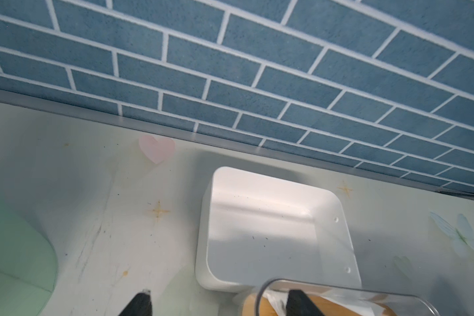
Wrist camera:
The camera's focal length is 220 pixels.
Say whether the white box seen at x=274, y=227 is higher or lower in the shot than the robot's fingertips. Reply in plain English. In the shot, the white box seen at x=274, y=227 appears higher than the robot's fingertips.
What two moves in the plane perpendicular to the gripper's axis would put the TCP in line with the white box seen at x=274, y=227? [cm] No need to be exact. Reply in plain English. Aligning the claw with the white box seen at x=274, y=227 in the tool frame takes 8 centimeters to the right and 13 centimeters down.
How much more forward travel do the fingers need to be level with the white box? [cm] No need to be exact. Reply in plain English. For the fingertips to be even with the white box, the arm must advance 19 centimeters.
